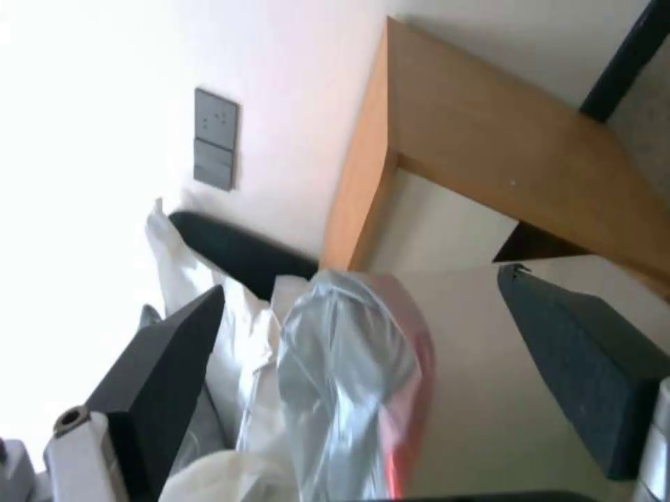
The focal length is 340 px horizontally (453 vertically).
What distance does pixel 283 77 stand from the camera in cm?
66.7

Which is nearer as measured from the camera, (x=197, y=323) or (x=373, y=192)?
(x=197, y=323)

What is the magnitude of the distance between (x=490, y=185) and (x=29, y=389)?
1.93 m

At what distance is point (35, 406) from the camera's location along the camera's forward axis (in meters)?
1.55

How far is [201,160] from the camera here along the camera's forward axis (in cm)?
78.0

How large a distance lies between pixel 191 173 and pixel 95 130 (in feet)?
0.72

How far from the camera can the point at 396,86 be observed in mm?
433

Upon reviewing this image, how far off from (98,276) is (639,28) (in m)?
1.36

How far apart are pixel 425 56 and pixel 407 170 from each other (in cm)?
24.4

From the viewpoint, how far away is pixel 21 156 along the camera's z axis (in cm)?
82.0

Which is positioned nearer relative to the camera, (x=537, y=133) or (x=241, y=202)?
(x=537, y=133)

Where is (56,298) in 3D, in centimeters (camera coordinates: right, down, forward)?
(-92.4, 11.5, 110.8)

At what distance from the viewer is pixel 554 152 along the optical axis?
1.605 feet

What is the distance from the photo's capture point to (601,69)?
0.61 m

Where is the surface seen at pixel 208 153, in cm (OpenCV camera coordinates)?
(-29.0, -16.8, 76.7)

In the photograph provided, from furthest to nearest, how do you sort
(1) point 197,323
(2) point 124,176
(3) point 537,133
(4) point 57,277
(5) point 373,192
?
(4) point 57,277 > (2) point 124,176 > (3) point 537,133 > (5) point 373,192 > (1) point 197,323

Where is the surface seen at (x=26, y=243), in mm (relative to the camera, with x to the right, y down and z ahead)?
(-906, -18, 979)

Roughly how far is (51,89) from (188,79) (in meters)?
0.32

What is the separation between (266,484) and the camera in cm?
48.5

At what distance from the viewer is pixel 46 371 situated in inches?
53.98

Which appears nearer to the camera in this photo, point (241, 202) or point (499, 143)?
point (499, 143)

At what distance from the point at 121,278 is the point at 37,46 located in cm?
51.3

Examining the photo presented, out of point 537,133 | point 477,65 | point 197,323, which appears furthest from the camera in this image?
point 477,65
